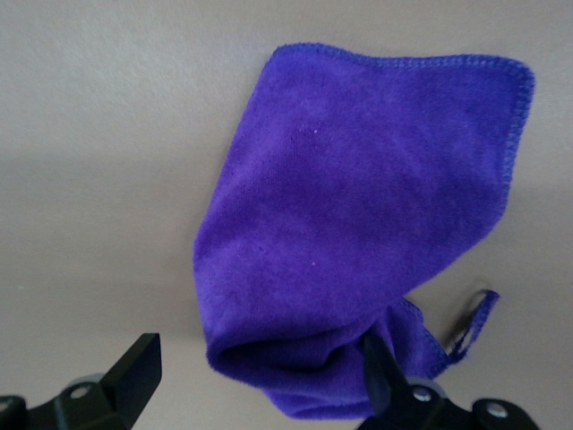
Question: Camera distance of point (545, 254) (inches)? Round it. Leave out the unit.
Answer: 8

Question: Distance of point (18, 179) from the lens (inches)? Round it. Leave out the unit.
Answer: 8

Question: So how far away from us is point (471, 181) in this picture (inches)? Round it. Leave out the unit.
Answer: 7

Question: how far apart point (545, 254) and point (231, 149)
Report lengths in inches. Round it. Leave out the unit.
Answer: 7

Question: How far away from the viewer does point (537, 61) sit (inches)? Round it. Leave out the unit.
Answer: 7

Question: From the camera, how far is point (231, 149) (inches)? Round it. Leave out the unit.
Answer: 7

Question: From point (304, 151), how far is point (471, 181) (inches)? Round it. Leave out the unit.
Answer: 3

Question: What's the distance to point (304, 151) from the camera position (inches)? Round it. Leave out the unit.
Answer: 6

